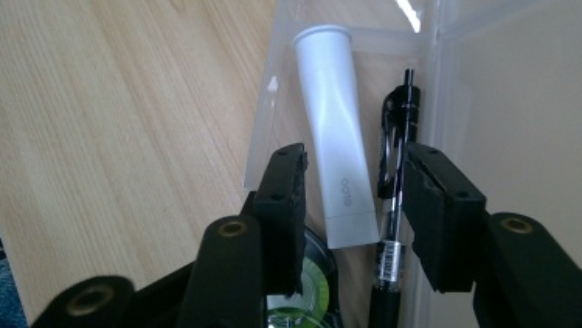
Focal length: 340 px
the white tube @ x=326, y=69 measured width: 0.7 in
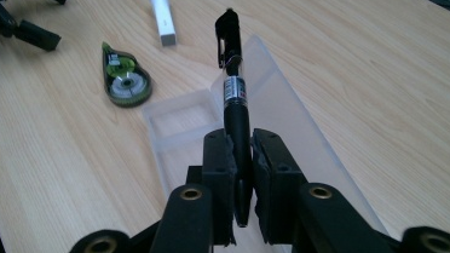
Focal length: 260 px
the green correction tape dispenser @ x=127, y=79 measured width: 1.7 in
